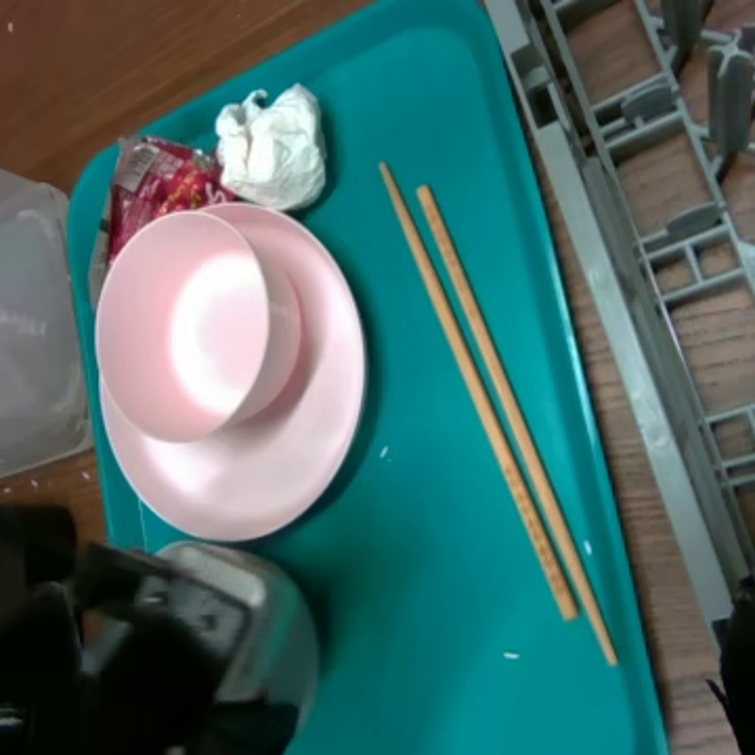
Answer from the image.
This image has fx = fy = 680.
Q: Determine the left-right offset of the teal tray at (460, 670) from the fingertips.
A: right by 3.0 cm
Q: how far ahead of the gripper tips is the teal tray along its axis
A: 17.0 cm
